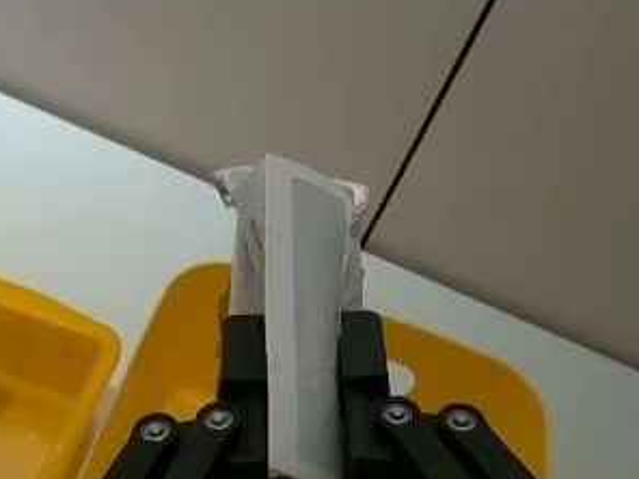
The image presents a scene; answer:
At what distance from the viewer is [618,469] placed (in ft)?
1.80

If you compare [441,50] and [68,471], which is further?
[441,50]

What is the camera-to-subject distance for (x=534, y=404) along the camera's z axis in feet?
1.35

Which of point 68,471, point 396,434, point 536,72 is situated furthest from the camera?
point 536,72

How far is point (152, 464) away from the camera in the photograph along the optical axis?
0.14 meters

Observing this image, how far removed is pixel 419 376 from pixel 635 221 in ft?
0.54

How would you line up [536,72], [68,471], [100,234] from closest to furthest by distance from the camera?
[68,471] → [536,72] → [100,234]

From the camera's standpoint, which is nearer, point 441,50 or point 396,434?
point 396,434

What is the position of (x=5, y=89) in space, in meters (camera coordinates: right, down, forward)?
(-0.222, -0.106, 0.587)

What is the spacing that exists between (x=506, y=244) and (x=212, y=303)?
8.33 inches

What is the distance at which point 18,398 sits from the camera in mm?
448

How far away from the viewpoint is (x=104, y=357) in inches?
16.07

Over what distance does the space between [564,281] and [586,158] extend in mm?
106

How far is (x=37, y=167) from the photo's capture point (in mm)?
551

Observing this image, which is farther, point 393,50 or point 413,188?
point 413,188

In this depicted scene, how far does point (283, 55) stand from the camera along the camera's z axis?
49.9cm

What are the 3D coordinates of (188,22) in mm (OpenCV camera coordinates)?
(-79, -130, 505)

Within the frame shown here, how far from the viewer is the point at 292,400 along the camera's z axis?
155mm

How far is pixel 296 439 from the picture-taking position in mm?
151

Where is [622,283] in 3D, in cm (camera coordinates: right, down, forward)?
(18.7, 2.8, 53.5)

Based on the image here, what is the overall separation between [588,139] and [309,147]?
170mm

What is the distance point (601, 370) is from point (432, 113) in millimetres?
229

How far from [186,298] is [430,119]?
0.18 m
